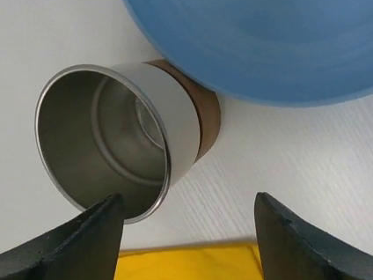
(1) I want to know how far the point at (x=248, y=97) is from the camera. Measure in millimeters.
Solution: roughly 182 millimeters
(2) I want to know how far the point at (x=41, y=122) is from the camera. Measure in millimeters.
Solution: roughly 171 millimeters
(3) I want to know how far the point at (x=100, y=235) is from the camera. Measure in millimeters.
Solution: roughly 111 millimeters
(4) I want to know how far the plate @ (x=294, y=17) is from the camera. Measure in millimeters.
Solution: roughly 175 millimeters
(5) I want to know how far the cup @ (x=122, y=136) is from the camera. Measure in millimeters.
Solution: roughly 216 millimeters
(6) I want to know how far the point at (x=254, y=83) is from the camera. Measure in millimeters.
Solution: roughly 190 millimeters
(7) What's the camera's distance to the point at (x=310, y=214)? Measure in millimeters.
Solution: roughly 209 millimeters
(8) Let me know whether the point at (x=341, y=63) is farther from the camera than 80 millimeters.
Solution: yes
